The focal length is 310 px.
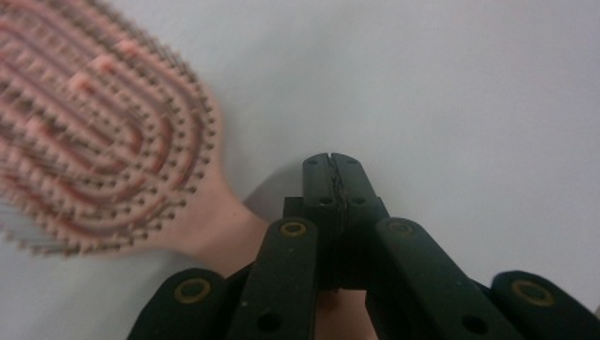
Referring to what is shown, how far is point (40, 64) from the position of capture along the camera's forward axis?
0.090m

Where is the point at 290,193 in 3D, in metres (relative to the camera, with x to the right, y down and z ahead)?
(-0.004, 0.009, 0.116)

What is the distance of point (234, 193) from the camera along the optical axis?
10.2cm

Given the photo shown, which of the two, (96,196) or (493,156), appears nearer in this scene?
(96,196)

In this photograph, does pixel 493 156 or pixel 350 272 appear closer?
pixel 350 272

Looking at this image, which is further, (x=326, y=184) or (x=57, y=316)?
(x=57, y=316)

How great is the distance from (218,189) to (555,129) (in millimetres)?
137

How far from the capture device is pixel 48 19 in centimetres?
10.6

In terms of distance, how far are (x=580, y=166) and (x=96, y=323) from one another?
194mm

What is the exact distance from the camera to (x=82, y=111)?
0.296 feet

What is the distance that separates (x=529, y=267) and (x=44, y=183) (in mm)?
167

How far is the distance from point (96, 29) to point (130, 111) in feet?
0.097

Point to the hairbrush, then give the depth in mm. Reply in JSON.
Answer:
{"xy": [99, 142], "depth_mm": 90}

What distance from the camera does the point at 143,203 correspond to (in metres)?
0.089

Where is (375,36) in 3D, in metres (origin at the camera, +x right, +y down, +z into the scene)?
(0.032, -0.056, 0.128)

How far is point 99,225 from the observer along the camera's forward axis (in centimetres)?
8.7

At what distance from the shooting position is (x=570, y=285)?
0.117 meters

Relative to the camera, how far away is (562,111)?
0.128 metres
